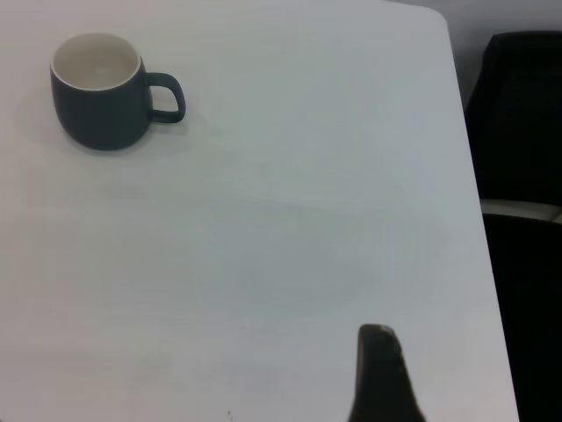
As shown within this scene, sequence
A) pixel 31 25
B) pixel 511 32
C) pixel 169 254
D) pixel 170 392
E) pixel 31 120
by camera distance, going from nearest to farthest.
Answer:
pixel 170 392 → pixel 169 254 → pixel 31 120 → pixel 31 25 → pixel 511 32

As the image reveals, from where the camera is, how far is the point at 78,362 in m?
0.455

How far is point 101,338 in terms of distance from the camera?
467 millimetres

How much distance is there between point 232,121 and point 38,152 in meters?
0.207

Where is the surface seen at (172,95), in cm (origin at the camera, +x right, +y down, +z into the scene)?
(-11.9, -13.8, 61.6)

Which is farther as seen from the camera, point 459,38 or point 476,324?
point 459,38

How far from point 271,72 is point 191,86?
0.329 ft

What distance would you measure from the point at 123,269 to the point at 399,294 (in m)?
0.267

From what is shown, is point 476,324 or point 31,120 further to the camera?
point 31,120

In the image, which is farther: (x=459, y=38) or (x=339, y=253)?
(x=459, y=38)

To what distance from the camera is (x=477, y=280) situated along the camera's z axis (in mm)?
544

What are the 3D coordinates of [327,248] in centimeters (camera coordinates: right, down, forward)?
(5.1, 3.3, 54.1)

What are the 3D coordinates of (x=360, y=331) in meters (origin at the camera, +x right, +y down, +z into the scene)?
(0.078, 0.108, 0.499)

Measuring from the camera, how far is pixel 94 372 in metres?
0.453

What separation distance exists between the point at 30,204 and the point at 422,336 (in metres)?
0.398

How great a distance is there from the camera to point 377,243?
21.69 inches

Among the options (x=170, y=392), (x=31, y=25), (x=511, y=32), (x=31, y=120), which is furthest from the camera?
(x=511, y=32)

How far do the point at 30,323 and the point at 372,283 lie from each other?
1.033 feet

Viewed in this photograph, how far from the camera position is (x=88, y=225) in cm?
52.1

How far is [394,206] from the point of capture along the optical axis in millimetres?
577

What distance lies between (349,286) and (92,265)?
9.65 inches

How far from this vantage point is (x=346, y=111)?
63.9 cm

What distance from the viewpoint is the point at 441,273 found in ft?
1.779
